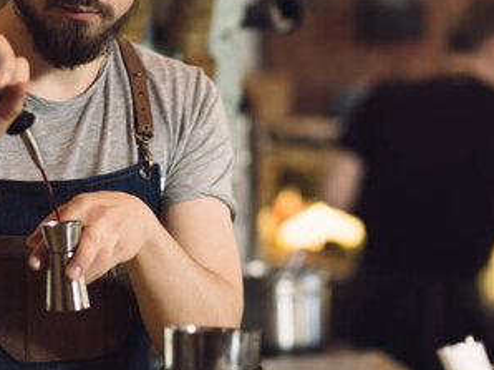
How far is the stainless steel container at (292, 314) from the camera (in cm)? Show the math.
Edges: (284, 268), (284, 353)
True size ≈ 22.5 cm
Size in pixels = 353 - 268 = 85 px
Focal length ≈ 1210 px
Depth = focal length · true size / size in pixels = 1210 · 22.5 / 85 = 320.3 cm
